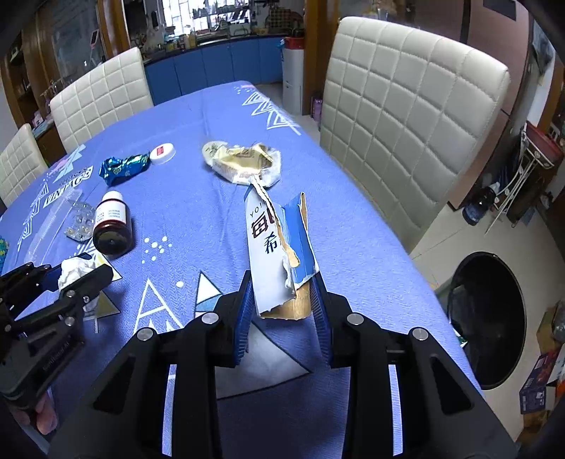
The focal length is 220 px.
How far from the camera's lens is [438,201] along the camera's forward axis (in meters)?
0.274

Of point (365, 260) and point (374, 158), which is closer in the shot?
point (365, 260)

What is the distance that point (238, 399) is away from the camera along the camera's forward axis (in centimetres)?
11.1

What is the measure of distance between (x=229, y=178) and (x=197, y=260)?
9.8cm

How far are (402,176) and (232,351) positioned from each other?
383 mm

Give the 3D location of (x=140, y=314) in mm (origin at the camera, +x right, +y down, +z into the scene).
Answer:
(-120, 74, 146)

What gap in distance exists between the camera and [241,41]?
197.6cm

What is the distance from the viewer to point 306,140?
281 mm

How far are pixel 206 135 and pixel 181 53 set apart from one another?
9.019 ft

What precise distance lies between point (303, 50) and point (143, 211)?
1.908 m

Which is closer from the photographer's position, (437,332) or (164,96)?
(437,332)

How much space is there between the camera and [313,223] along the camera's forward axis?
196mm

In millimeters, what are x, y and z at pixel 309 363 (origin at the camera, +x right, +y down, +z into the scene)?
(19, 93, 126)

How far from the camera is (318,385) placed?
116 mm

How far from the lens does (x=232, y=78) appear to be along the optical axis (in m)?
2.373

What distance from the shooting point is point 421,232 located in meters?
0.342

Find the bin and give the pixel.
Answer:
[487, 318]

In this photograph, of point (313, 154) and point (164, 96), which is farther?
point (164, 96)

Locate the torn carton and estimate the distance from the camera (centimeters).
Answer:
(272, 247), 10.4 centimeters
